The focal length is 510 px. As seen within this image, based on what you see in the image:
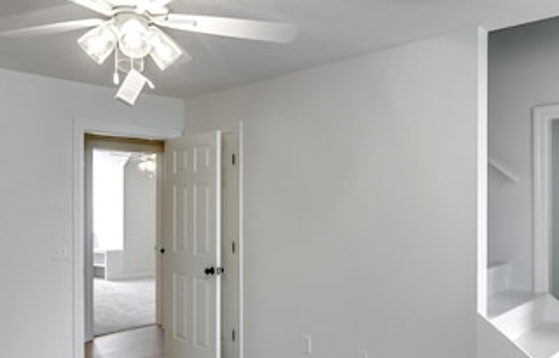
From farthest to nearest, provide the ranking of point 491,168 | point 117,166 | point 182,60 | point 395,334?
point 117,166
point 491,168
point 395,334
point 182,60

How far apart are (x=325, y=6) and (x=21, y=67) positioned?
2273 mm

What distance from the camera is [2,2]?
2.53m

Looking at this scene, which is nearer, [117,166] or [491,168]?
[491,168]

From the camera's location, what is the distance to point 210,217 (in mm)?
4056

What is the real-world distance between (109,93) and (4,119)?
82 centimetres

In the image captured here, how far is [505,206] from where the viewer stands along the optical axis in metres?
3.52

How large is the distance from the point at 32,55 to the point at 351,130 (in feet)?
6.82

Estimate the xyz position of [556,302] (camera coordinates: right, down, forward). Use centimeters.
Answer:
(189, 85, 333)

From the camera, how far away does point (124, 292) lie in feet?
26.6

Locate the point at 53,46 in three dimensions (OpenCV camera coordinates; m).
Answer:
(-1.33, -0.77, 3.17)

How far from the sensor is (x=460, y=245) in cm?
282

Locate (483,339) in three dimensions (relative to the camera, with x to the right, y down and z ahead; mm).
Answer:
(1116, 882, 2666)

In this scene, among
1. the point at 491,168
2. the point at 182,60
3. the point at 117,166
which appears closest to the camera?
the point at 182,60

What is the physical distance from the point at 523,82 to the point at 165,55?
2.64 meters

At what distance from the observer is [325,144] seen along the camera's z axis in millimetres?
3562

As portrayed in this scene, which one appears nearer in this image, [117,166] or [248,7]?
[248,7]

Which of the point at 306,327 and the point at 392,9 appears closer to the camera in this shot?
the point at 392,9

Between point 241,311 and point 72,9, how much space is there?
2.49 metres

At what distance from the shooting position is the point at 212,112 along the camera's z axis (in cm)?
445

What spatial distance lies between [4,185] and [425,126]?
288cm

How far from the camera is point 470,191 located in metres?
2.80

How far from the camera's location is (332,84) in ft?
11.6
